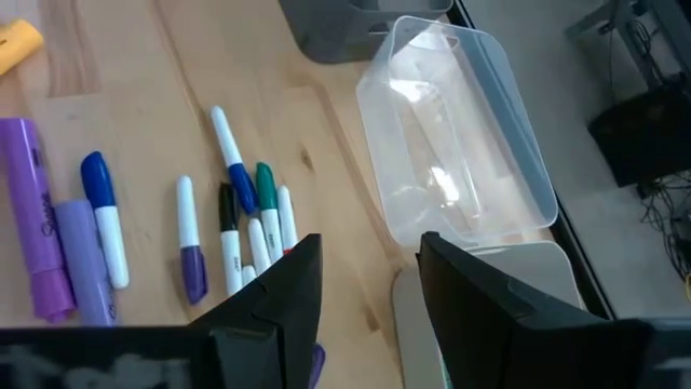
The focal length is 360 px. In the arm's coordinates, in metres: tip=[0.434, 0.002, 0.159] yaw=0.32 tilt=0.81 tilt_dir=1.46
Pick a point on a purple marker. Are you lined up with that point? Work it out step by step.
Purple marker: pixel (82, 249)
Where the gripper would land if it went straight down: (264, 296)
Offset right in the image ≈ -0.112 m
Offset up in the image ≈ 0.020 m
Image right, in the arm's axes = (cos(yaw), sin(yaw)) = (cos(0.32), sin(0.32)) = (0.949, 0.315)
Image up, in the arm's axes = (-sin(yaw), cos(yaw)) = (-0.315, 0.949)
Move = offset right × image right + offset up × image up = -0.112 × (0.949, 0.315) + 0.020 × (-0.315, 0.949) = (-0.113, -0.016) m
Target = tip + move = (0.434, 0.002) + (-0.113, -0.016) = (0.321, -0.014) m
Distance to move = √((-0.113)² + (-0.016)²) = 0.114 m
Lined up (within 0.02 m)? 0.114 ≥ 0.02, so no
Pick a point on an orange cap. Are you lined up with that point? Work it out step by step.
Orange cap: pixel (19, 37)
Where the gripper would land if it went straight down: (264, 296)
Offset right in the image ≈ -0.172 m
Offset up in the image ≈ 0.150 m
Image right, in the arm's axes = (cos(yaw), sin(yaw)) = (cos(0.32), sin(0.32)) = (0.949, 0.315)
Image up, in the arm's axes = (-sin(yaw), cos(yaw)) = (-0.315, 0.949)
Move = offset right × image right + offset up × image up = -0.172 × (0.949, 0.315) + 0.150 × (-0.315, 0.949) = (-0.210, 0.088) m
Target = tip + move = (0.434, 0.002) + (-0.210, 0.088) = (0.224, 0.090) m
Distance to move = √((-0.210)² + 0.088²) = 0.228 m
Lined up (within 0.02 m)? 0.228 ≥ 0.02, so no
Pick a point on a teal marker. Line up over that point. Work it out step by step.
Teal marker: pixel (265, 176)
Where the gripper would land if it went straight down: (264, 296)
Offset right in the image ≈ -0.009 m
Offset up in the image ≈ 0.086 m
Image right, in the arm's axes = (cos(yaw), sin(yaw)) = (cos(0.32), sin(0.32)) = (0.949, 0.315)
Image up, in the arm's axes = (-sin(yaw), cos(yaw)) = (-0.315, 0.949)
Move = offset right × image right + offset up × image up = -0.009 × (0.949, 0.315) + 0.086 × (-0.315, 0.949) = (-0.036, 0.079) m
Target = tip + move = (0.434, 0.002) + (-0.036, 0.079) = (0.398, 0.081) m
Distance to move = √((-0.036)² + 0.079²) = 0.087 m
Lined up already (within 0.02 m)? 0.087 ≥ 0.02, so no
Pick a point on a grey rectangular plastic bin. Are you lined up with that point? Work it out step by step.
Grey rectangular plastic bin: pixel (339, 27)
Where the gripper would land if it went straight down: (264, 296)
Offset right in the image ≈ 0.038 m
Offset up in the image ≈ 0.223 m
Image right, in the arm's axes = (cos(yaw), sin(yaw)) = (cos(0.32), sin(0.32)) = (0.949, 0.315)
Image up, in the arm's axes = (-sin(yaw), cos(yaw)) = (-0.315, 0.949)
Move = offset right × image right + offset up × image up = 0.038 × (0.949, 0.315) + 0.223 × (-0.315, 0.949) = (-0.034, 0.224) m
Target = tip + move = (0.434, 0.002) + (-0.034, 0.224) = (0.400, 0.226) m
Distance to move = √((-0.034)² + 0.224²) = 0.227 m
Lined up (within 0.02 m)? 0.227 ≥ 0.02, so no
